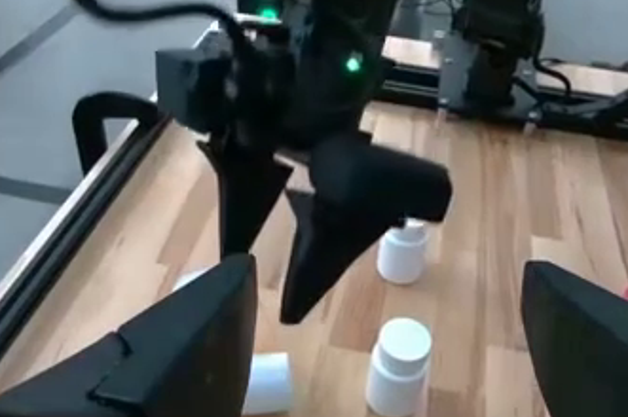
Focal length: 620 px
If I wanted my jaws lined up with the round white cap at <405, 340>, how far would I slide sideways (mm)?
Right by 30 mm.
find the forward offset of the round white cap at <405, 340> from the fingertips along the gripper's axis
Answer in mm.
Roughly 258 mm.
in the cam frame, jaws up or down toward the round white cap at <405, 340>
Down.
